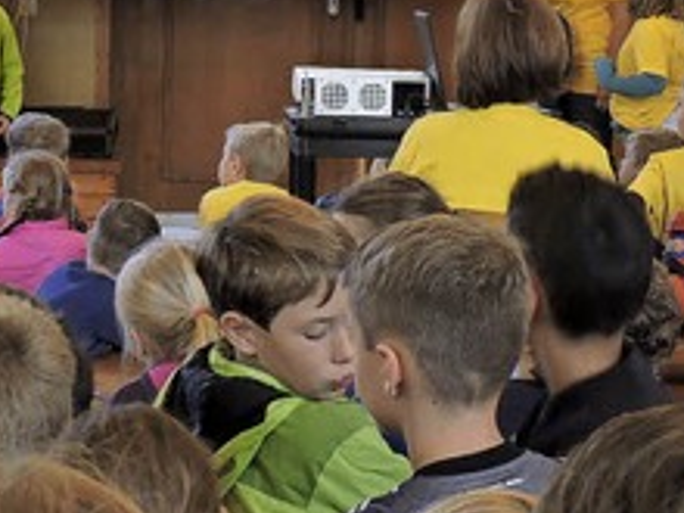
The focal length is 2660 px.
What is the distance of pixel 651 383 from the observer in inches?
136

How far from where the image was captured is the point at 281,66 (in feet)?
35.5

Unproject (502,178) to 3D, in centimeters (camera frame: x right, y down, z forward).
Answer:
(29, -14, 485)

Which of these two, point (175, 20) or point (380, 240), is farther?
point (175, 20)

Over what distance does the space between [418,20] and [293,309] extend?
20.3 ft

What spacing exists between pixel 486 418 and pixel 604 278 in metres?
0.56

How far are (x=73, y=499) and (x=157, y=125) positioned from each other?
961 centimetres

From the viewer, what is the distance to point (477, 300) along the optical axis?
2.94 m

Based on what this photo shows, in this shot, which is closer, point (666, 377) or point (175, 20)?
point (666, 377)

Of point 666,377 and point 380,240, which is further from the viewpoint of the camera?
point 666,377

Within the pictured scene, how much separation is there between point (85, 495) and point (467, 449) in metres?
1.68

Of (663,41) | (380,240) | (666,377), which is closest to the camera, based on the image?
(380,240)

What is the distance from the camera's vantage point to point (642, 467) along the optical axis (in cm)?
120

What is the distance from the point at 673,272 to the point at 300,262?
8.03 feet

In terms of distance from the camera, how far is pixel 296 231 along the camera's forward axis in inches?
143

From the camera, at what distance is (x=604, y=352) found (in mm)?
3490

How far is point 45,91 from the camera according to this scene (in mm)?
10595

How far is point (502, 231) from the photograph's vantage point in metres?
3.19

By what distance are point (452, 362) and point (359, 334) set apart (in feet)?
0.40

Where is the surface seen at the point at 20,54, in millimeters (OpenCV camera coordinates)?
(-1225, -770, 10093)

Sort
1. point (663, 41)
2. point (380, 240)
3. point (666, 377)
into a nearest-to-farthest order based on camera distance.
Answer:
point (380, 240), point (666, 377), point (663, 41)

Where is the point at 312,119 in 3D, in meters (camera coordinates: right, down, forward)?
(-0.10, -0.48, 9.45)

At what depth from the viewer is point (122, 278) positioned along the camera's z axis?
13.7 ft
